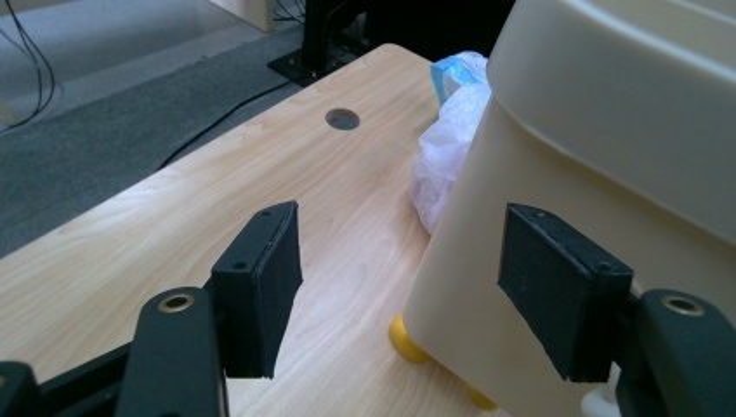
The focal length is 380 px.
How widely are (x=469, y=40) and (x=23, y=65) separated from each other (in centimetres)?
172.4

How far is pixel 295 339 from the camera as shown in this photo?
12.91 inches

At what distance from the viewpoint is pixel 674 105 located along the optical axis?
12.4cm

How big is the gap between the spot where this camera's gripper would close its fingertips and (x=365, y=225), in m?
0.308

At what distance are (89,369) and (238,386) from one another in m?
0.269

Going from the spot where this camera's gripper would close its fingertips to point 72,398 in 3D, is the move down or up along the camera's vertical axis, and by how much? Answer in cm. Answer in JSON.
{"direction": "down", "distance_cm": 2.2}

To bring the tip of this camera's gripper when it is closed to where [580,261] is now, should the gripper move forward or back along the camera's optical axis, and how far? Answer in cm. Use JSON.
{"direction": "back", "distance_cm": 4.1}

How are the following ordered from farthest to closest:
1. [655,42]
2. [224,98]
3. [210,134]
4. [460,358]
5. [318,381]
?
1. [224,98]
2. [210,134]
3. [318,381]
4. [460,358]
5. [655,42]

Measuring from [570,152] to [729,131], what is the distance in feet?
0.149

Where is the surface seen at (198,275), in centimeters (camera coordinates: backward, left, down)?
(-35.1, 15.8, 6.2)

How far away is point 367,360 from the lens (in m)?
0.327

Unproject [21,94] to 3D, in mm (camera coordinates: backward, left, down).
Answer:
(-1365, 1262, -416)

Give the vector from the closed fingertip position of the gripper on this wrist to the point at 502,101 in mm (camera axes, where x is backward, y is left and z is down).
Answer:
(-41, -46, -52)

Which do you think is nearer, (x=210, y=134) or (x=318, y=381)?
(x=318, y=381)

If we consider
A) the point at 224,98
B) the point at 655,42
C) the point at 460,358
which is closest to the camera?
the point at 655,42

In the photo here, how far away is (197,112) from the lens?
1.460m

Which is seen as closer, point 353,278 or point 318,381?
point 318,381

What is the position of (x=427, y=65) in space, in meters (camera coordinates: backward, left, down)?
(-0.668, -0.106, -0.255)

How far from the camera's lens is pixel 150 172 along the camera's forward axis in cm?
124.0

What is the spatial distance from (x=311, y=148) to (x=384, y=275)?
0.198 metres

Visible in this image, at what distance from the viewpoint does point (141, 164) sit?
4.116 ft

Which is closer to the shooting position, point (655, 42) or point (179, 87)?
point (655, 42)

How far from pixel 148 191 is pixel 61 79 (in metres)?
1.508

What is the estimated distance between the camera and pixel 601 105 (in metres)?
0.133

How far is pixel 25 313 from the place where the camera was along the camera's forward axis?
306 mm

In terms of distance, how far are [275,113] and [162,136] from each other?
1.046m

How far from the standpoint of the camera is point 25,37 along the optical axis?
155.0 cm
